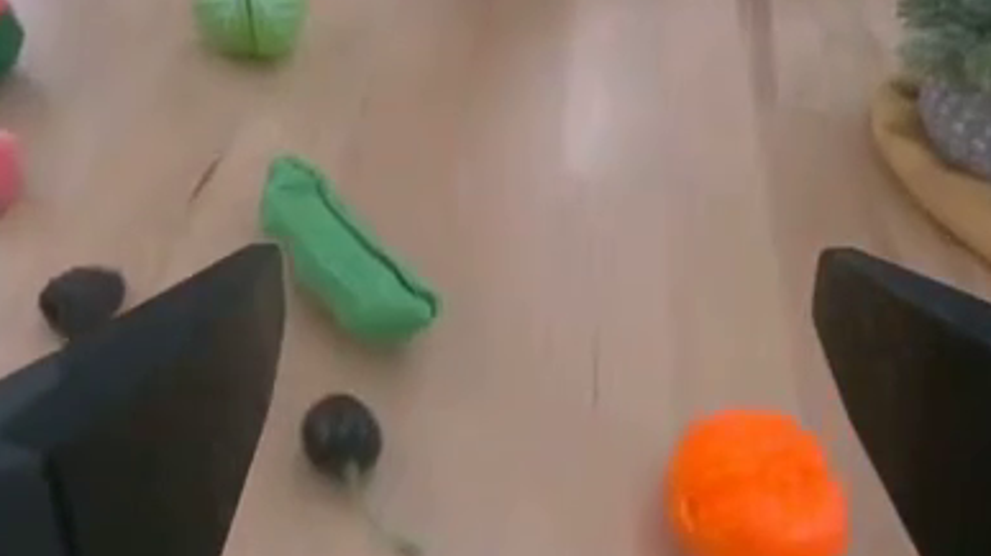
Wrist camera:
the dark cherry at (339, 439) left-right offset from the gripper axis: Left by 46 millimetres
wrist frame vert delta from the gripper's centerline to the dark cherry at (339, 439): Down by 113 millimetres
end effector advance needed to reach the dark cherry at (339, 439): 109 millimetres
